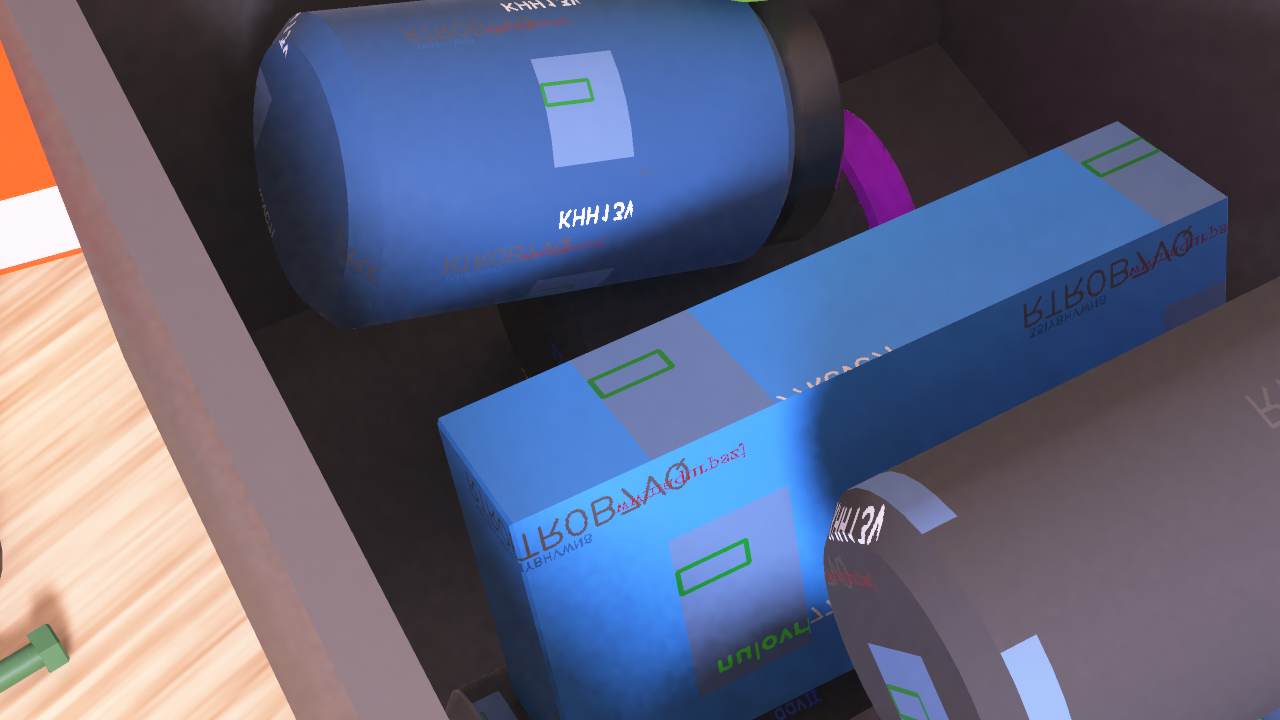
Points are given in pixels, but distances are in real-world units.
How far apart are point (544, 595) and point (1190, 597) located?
0.445 feet

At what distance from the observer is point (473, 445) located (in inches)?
17.21

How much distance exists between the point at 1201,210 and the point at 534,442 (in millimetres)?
157

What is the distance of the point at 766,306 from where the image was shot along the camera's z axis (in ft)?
1.504

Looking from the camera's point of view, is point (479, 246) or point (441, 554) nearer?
point (479, 246)

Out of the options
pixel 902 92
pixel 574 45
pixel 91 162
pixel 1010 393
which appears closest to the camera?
pixel 91 162

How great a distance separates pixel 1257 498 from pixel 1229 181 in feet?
0.766

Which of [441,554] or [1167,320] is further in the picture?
[441,554]

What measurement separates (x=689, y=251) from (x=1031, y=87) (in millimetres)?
186

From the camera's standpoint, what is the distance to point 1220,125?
57.1cm

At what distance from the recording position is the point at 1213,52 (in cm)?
55.9

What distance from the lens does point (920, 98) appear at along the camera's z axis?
692mm

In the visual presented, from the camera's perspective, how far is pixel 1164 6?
0.572 metres

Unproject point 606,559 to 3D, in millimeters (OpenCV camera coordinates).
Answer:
(-7, 41, 434)

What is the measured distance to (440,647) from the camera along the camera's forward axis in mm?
584

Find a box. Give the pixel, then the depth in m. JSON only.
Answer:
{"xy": [787, 402], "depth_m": 0.434}

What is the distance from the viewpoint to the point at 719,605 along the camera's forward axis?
17.98 inches

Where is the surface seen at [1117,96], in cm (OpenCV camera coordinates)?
(14.0, -7.7, 61.3)
